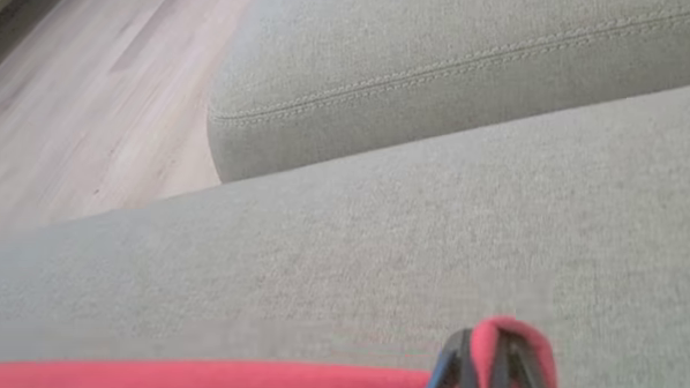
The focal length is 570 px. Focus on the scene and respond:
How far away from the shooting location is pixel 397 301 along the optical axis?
221 mm

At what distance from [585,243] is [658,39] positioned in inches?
8.65

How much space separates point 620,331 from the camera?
0.545 ft

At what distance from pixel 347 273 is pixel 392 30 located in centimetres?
25.9

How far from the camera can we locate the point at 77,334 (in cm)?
30.5

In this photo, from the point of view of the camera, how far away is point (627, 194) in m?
0.212

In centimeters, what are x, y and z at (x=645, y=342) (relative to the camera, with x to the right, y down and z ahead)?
(9.3, 4.5, 15.9)

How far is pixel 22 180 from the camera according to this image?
1.588 meters

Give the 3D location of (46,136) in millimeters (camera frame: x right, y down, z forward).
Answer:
(-758, -133, 1723)

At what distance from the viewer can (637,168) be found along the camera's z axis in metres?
0.223

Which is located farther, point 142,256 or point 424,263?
point 142,256

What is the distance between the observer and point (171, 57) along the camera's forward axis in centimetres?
170.2

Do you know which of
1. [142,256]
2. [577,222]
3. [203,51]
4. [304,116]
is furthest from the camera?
[203,51]

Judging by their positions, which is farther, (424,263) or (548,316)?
(424,263)

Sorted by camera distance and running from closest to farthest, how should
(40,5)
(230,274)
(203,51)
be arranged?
(230,274)
(203,51)
(40,5)

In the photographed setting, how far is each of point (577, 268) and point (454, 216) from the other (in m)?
0.067

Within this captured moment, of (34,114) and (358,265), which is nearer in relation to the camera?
(358,265)

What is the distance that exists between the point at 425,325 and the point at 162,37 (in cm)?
178.7

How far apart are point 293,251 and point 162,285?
0.074 m

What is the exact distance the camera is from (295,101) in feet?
1.586

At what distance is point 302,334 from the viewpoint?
9.08 inches

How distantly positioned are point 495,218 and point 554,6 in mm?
220

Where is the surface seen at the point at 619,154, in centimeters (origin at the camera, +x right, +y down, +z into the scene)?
(11.7, -1.9, 23.5)
